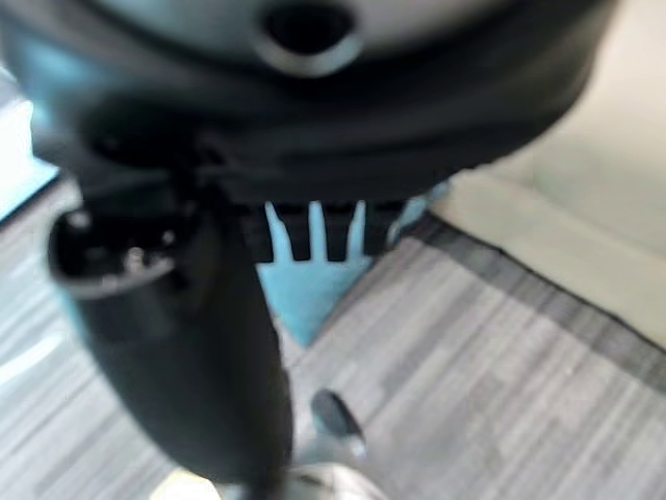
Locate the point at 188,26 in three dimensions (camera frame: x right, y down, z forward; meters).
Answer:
(-0.019, -0.031, 0.042)

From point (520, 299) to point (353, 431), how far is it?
1.339 ft

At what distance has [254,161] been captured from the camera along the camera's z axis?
2.38 inches

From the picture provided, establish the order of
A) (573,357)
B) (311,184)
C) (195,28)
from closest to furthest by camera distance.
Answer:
1. (195,28)
2. (311,184)
3. (573,357)

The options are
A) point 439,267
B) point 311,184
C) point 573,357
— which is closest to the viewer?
point 311,184

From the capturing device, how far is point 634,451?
47.1 cm

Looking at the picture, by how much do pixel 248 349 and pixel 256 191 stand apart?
1.57 inches

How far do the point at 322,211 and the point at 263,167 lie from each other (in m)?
0.048

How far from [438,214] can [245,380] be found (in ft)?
1.950

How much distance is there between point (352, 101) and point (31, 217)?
1372 mm

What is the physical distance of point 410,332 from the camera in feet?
2.106

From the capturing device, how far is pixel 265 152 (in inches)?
2.31

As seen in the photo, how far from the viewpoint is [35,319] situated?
0.895 metres

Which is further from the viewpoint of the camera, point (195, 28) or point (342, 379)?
point (342, 379)

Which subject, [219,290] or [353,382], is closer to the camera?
[219,290]

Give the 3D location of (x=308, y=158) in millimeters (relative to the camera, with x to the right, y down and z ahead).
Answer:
(-4, -20, 61)

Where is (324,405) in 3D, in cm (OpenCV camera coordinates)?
(-1.3, 28.0, 60.5)

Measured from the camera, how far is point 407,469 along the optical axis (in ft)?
1.778

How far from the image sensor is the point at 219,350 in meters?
0.072

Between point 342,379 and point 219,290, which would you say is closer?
point 219,290

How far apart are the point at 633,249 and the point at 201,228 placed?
18.91 inches

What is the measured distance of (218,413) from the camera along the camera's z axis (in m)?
0.082

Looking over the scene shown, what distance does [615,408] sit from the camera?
501 millimetres
